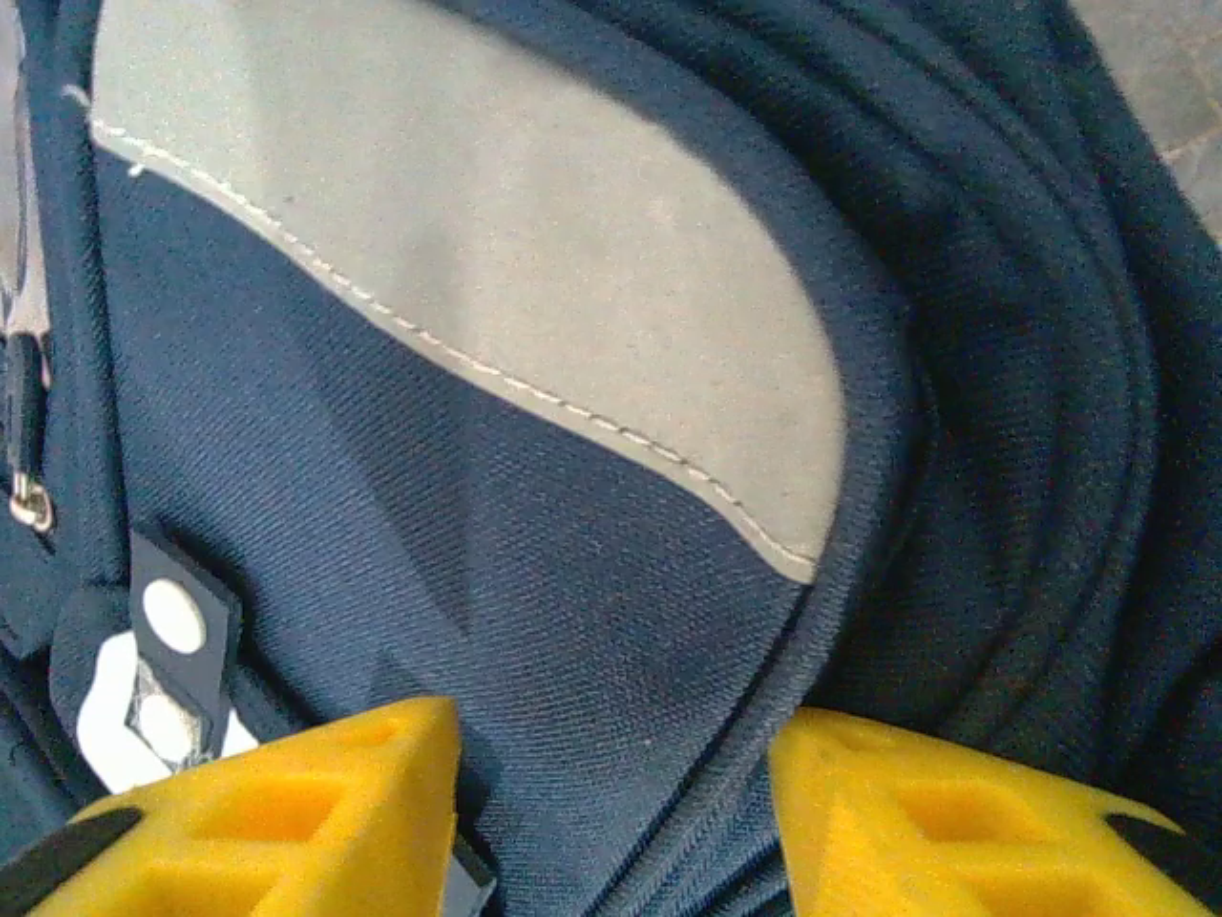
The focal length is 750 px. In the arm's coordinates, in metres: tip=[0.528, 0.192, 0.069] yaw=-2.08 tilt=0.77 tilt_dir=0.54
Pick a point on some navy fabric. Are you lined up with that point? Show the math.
Navy fabric: pixel (573, 574)
Spot straight below the gripper: (621, 733)
Gap right in the image: about 0.001 m
Gap up in the image: about 0.022 m
Image right, in the arm's axes = (cos(yaw), sin(yaw)) = (cos(-2.08), sin(-2.08)) = (-0.487, -0.873)
Image up, in the arm's axes = (-sin(yaw), cos(yaw)) = (0.873, -0.487)
Move = gap right * image right + gap up * image up = 0.001 * (-0.487, -0.873) + 0.022 * (0.873, -0.487) = (0.019, -0.012) m
Goal = tip + move = (0.528, 0.192) + (0.019, -0.012) = (0.547, 0.180) m
Distance to move = sqrt(0.019^2 + (-0.012)^2) = 0.022 m
Lined up (within 0.02 m)? 0.022 >= 0.02, so no
